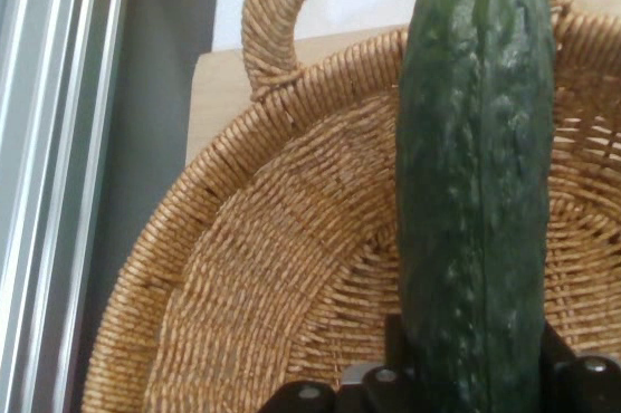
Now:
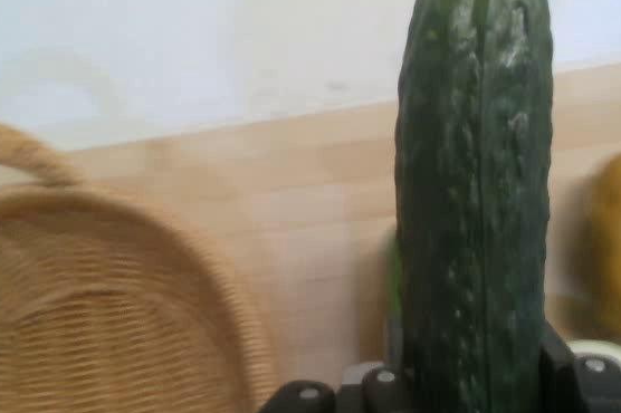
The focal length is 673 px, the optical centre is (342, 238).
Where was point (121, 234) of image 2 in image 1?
[589, 109]
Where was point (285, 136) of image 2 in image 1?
out of view
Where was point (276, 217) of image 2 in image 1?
out of view
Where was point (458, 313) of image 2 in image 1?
moved
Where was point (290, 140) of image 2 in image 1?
out of view
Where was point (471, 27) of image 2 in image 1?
moved
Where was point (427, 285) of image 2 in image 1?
moved
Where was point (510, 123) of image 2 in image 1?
moved
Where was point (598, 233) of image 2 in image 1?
out of view
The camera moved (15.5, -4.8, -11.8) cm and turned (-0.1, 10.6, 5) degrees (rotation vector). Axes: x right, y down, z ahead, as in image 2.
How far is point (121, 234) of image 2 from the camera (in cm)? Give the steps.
Same point in image 1: (589, 109)
Lens distortion: small
With the camera's turn undone = (589, 109) rotated by (0.1, -10.6, -5) degrees = (444, 99)
Disparity in x = 444 - 121 = 323 px
Pixels from centre = 444 - 342 = 102 px
Depth = (focal length * move right - pixels from centre * move ahead) / disparity = (673 * 15.5 - 102 * (-11.8)) / 323 = (10431.5 - (-1203.6)) / 323 = 11635.1 / 323 = 36.0 cm
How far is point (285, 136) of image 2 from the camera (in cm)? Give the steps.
Same point in image 1: out of view, so can't triangulate
Depth: about 41.1 cm
